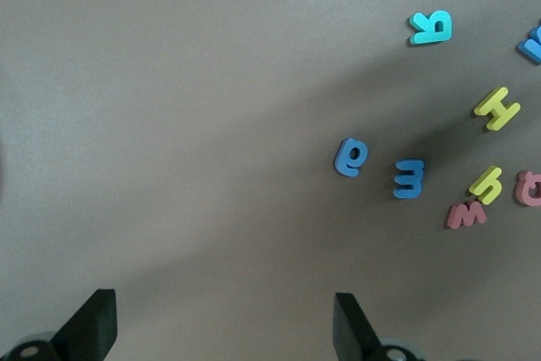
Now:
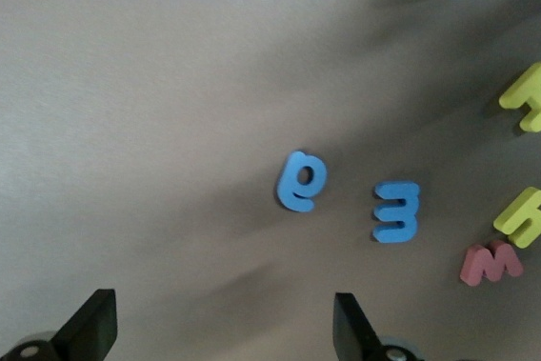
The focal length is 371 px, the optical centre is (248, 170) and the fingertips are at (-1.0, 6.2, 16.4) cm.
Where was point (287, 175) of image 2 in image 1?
[342, 152]
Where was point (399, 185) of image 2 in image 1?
[411, 161]
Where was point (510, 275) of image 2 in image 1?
[479, 222]
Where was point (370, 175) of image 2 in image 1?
[394, 154]
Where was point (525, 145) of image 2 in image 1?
[489, 138]
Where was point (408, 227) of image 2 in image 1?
[415, 188]
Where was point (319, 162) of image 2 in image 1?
[363, 145]
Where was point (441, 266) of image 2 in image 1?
[435, 215]
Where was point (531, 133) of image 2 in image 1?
[493, 131]
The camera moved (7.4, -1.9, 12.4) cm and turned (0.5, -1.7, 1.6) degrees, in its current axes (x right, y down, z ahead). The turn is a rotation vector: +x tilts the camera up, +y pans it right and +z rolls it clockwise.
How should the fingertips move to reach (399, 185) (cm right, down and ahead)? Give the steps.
In image 1: (411, 161)
Lens distortion: small
Without the rotation = (411, 161) rotated by (-0.5, 1.7, -1.6) degrees = (424, 159)
Shift in y = 159 − 185 = -26 px
Pixels from centre = 159 − 170 = -11 px
Depth = (focal length × move down − pixels from centre × move ahead) / shift = (371 × (-1.9) − (-11) × 12.4) / (-26) = (-704.9 − (-136.4)) / (-26) = -568.5 / (-26) = 21.9 cm
Right of the camera = (x − centre x) × depth / focal length = (399 − 248) × 21.9 / 371 = 8.9 cm
Down from the camera = (y − centre y) × depth / focal length = (185 − 170) × 21.9 / 371 = 0.9 cm
From the fingertips = (right, down, depth) − fingertips = (8.9, 0.9, 21.9) − (-1.0, 6.2, 16.4) = (9.9, -5.3, 5.5) cm
Between the fingers? no
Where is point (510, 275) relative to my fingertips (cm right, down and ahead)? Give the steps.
In image 1: (479, 222)
Lens distortion: small
Without the rotation = (479, 222) rotated by (-0.5, 1.7, -1.6) degrees = (496, 220)
Shift in y = 220 − 275 = -55 px
Pixels from centre = 220 − 170 = 50 px
Depth = (focal length × move down − pixels from centre × move ahead) / shift = (371 × (-1.9) − 50 × 12.4) / (-55) = (-704.9 − 620) / (-55) = -1324.9 / (-55) = 24.1 cm
Right of the camera ≈ 17.3 cm
Down from the camera ≈ 6.9 cm
From the fingertips = (right, down, depth) − fingertips = (17.3, 6.9, 24.1) − (-1.0, 6.2, 16.4) = (18.3, 0.7, 7.7) cm
Between the fingers? no
